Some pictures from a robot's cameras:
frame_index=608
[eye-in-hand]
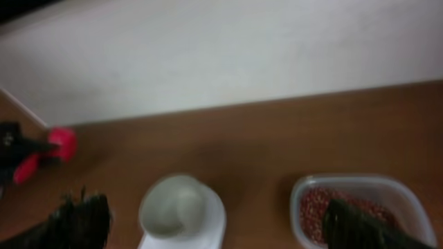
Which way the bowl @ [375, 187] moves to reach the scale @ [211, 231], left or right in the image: left.
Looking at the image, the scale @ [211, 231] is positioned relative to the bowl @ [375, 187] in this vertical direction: down.
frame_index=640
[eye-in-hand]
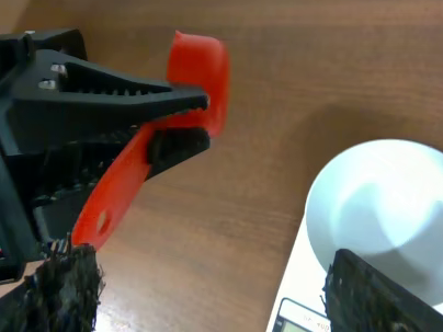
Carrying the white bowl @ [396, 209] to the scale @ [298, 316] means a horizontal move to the left in the frame.
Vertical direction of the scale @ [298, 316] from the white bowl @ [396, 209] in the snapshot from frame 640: down
